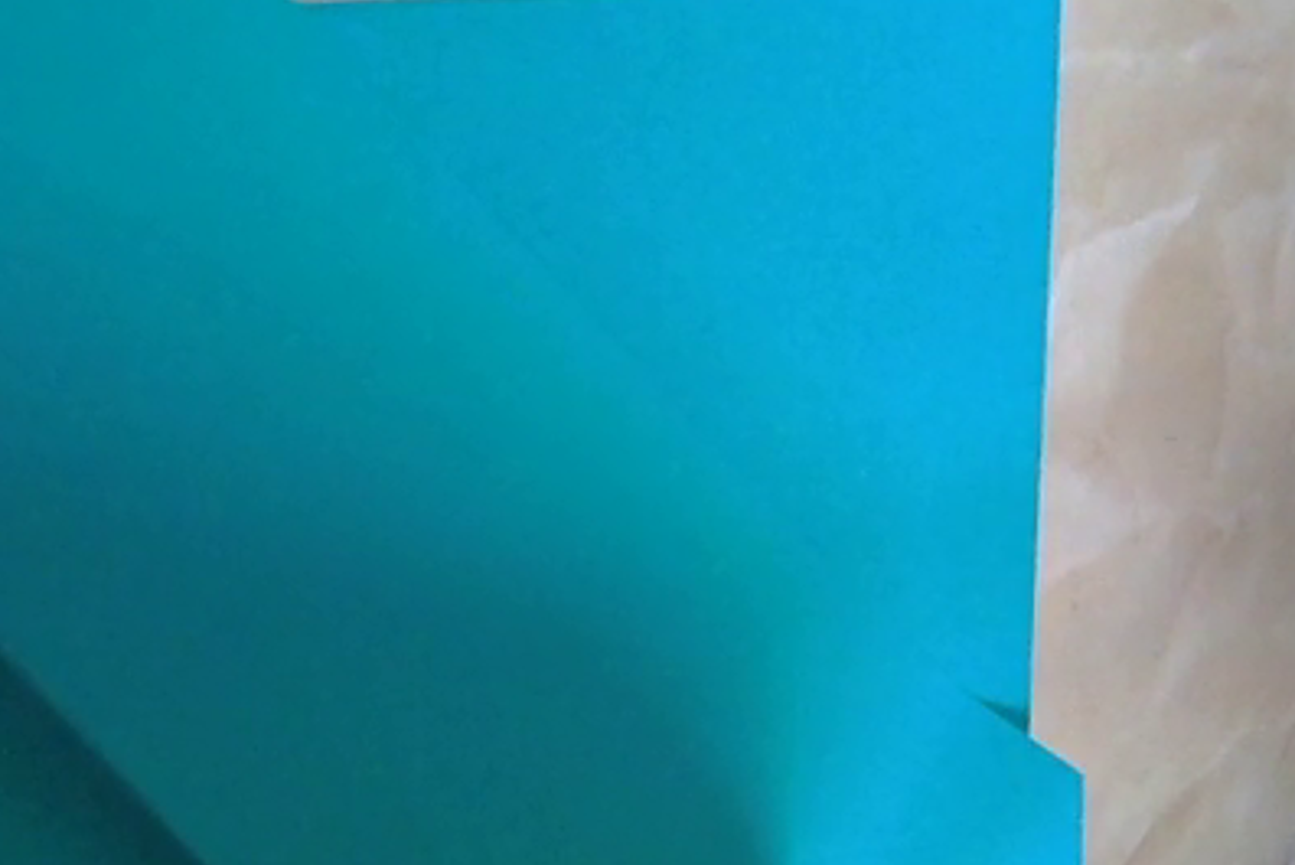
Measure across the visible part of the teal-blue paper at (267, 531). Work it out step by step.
Actual size ≈ 3.0 cm
Edges: (74, 722), (541, 262)
Apparent size = sqrt((541 - 74)^2 + (722 - 262)^2) = 656 px
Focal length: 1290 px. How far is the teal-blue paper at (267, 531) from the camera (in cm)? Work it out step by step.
Depth = focal length * actual size / apparent size = 1290 * 3.0 / 656 = 5.9 cm
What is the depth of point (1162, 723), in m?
0.132
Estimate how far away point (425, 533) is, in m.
0.064
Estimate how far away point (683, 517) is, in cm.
7.4
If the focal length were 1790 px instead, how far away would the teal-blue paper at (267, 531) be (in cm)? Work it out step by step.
Depth = focal length * actual size / apparent size = 1790 * 3.0 / 656 = 8.2 cm
